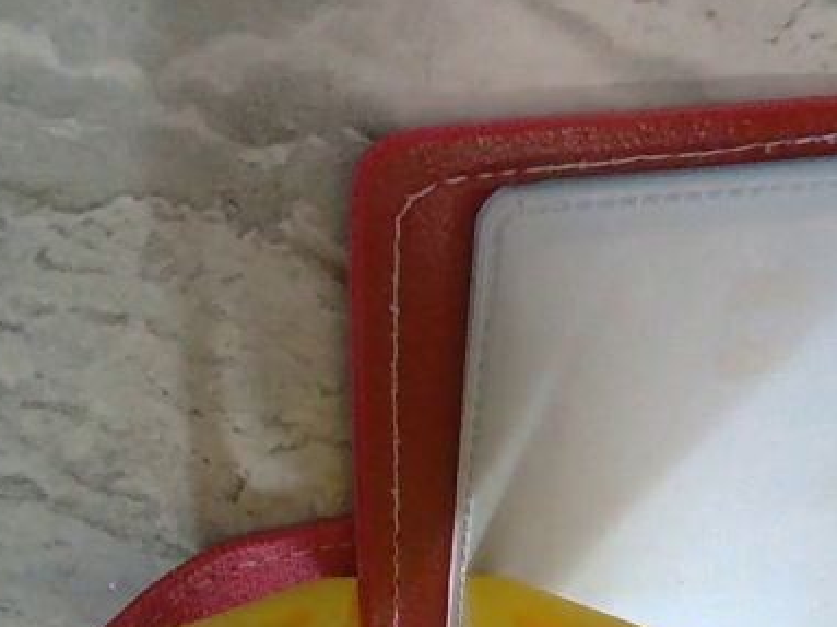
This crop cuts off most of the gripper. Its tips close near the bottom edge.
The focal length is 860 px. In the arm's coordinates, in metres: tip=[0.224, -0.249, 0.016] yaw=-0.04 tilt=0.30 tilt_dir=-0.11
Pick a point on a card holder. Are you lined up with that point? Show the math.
Card holder: pixel (744, 438)
Where the gripper would land: (409, 625)
Gap right in the image ≈ 0.037 m
Gap up in the image ≈ 0.019 m
Image right, in the arm's axes = (cos(yaw), sin(yaw)) = (cos(-0.04), sin(-0.04)) = (0.999, -0.040)
Image up, in the arm's axes = (-sin(yaw), cos(yaw)) = (0.040, 0.999)
Move = gap right * image right + gap up * image up = 0.037 * (0.999, -0.040) + 0.019 * (0.040, 0.999) = (0.038, 0.018) m
New position = tip + move = (0.224, -0.249) + (0.038, 0.018) = (0.262, -0.231) m
Length of the move = sqrt(0.038^2 + 0.018^2) = 0.042 m
Lined up (within 0.02 m)? 0.042 >= 0.02, so no
